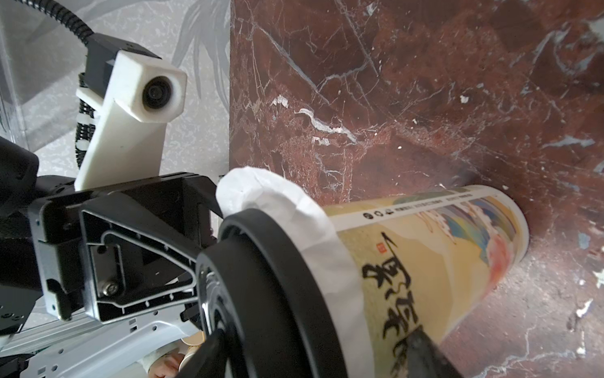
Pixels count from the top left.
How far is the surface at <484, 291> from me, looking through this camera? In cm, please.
13.2 cm
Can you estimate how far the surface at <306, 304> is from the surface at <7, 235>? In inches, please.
9.2 in
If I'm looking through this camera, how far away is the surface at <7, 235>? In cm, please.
19.6 cm
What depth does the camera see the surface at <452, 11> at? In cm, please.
19.1 cm
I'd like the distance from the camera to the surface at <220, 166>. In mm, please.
707 mm
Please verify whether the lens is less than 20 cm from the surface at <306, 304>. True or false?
True
